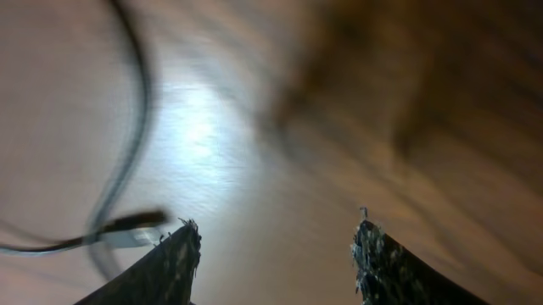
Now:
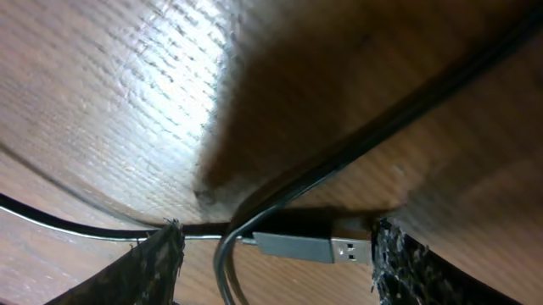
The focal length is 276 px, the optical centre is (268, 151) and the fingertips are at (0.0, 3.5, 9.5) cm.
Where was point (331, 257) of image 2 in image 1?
[133, 242]
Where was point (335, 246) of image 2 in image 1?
[133, 234]
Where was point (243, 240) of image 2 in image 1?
[96, 242]
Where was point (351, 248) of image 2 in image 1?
[142, 234]
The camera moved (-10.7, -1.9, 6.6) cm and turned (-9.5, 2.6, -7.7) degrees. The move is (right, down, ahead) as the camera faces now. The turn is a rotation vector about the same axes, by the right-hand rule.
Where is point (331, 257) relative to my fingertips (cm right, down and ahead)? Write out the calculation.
In image 1: (133, 242)
Lens distortion: small
Without the rotation = (133, 242) rotated by (9.5, -2.6, 7.7) degrees = (114, 176)
Shift in x = 114 - 331 = -217 px
Pixels from centre = 114 - 268 = -154 px
Depth = (focal length * move right - pixels from centre * move ahead) / shift = (276 * (-10.7) - (-154) * 6.6) / (-217) = (-2953.2 - (-1016.4)) / (-217) = -1936.8 / (-217) = 8.9 cm
Right of the camera = (x - centre x) * depth / focal length = (331 - 268) * 8.9 / 276 = 2.0 cm
Down from the camera = (y - centre y) * depth / focal length = (257 - 151) * 8.9 / 276 = 3.4 cm
Offset = (right, down, depth) - fingertips = (2.0, 3.4, 8.9) - (0.0, 3.5, 9.5) = (2.0, -0.1, -0.6) cm
Between the fingers? maybe
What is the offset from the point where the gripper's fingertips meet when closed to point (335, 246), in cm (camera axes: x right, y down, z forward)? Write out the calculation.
In image 1: (133, 234)
Lens distortion: small
Without the rotation = (133, 234) rotated by (9.5, -2.6, 7.7) degrees = (115, 168)
Shift in x = 115 - 335 = -220 px
Pixels from centre = 115 - 268 = -153 px
Depth = (focal length * move right - pixels from centre * move ahead) / shift = (276 * (-10.7) - (-153) * 6.6) / (-220) = (-2953.2 - (-1009.8)) / (-220) = -1943.4 / (-220) = 8.8 cm
Right of the camera = (x - centre x) * depth / focal length = (335 - 268) * 8.8 / 276 = 2.1 cm
Down from the camera = (y - centre y) * depth / focal length = (246 - 151) * 8.8 / 276 = 3.0 cm
Offset = (right, down, depth) - fingertips = (2.1, 3.0, 8.8) - (0.0, 3.5, 9.5) = (2.1, -0.5, -0.7) cm
Between the fingers? maybe
